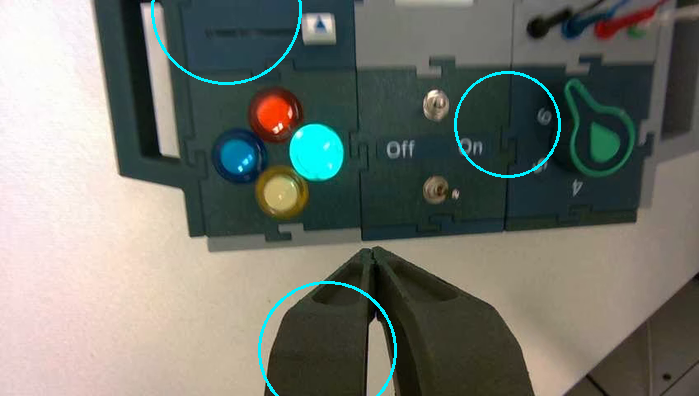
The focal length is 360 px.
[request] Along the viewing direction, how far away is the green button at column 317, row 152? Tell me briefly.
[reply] About 22.0 cm from the camera.
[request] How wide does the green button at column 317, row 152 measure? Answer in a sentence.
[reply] It measures about 3.4 cm.
